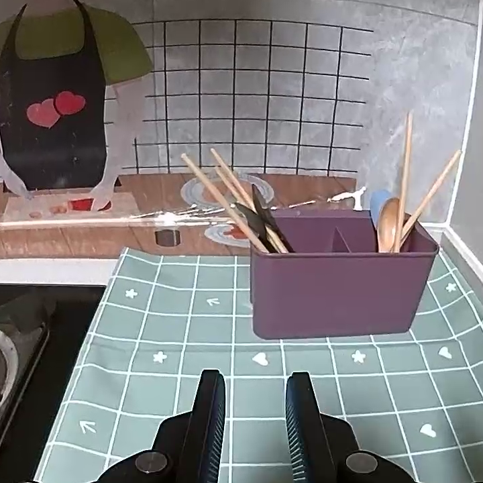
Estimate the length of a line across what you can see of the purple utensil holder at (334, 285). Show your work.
True size ~ 13.6 cm
Edges: (344, 209), (344, 335)
Size in the image = 335 - 209 = 126 px
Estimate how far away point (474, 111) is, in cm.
45.0
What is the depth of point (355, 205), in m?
0.53
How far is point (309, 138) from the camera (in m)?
0.48
